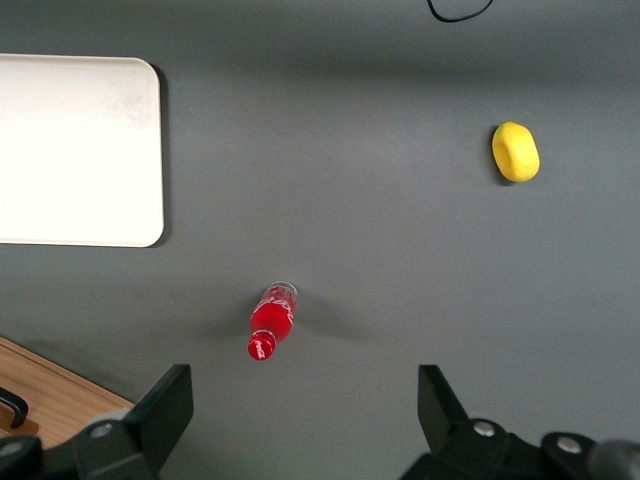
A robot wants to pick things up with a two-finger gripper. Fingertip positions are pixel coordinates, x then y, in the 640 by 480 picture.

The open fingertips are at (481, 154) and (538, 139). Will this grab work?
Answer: Yes

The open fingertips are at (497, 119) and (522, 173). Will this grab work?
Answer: No

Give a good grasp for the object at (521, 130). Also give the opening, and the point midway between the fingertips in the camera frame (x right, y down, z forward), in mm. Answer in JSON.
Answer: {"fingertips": [[500, 182], [523, 124]], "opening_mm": 87, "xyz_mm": [271, -126, 554]}

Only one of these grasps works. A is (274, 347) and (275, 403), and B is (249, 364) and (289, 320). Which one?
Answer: B

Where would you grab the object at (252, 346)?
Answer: [[237, 343], [293, 337]]

